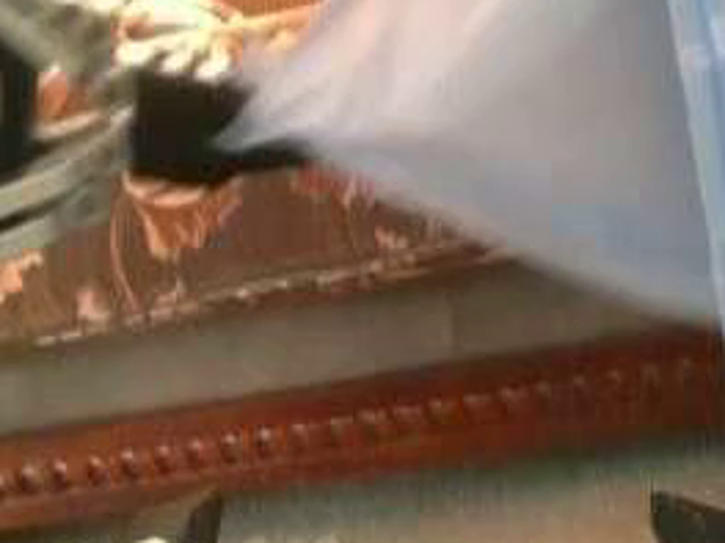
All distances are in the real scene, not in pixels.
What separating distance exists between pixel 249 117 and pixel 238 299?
2.256ft

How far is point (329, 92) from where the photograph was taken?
0.244 meters

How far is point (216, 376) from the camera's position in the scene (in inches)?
40.68

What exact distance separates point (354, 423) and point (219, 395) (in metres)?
0.159

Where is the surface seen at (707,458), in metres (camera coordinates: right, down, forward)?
(0.413, 0.168, 1.069)

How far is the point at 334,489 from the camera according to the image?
118.2cm

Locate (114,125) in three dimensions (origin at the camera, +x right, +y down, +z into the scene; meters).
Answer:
(-0.069, -0.031, 0.250)

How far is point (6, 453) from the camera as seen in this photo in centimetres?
105.2

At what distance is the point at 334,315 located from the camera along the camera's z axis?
1.011m

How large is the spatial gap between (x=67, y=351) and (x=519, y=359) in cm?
51.1

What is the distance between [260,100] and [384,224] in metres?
0.659

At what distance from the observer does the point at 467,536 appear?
3.411ft

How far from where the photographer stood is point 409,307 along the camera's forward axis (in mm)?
1005

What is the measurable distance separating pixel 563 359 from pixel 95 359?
531mm

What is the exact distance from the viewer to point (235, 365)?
1.029 m

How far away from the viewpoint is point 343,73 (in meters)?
0.243

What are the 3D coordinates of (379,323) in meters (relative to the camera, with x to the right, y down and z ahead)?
(0.019, 0.043, 1.010)
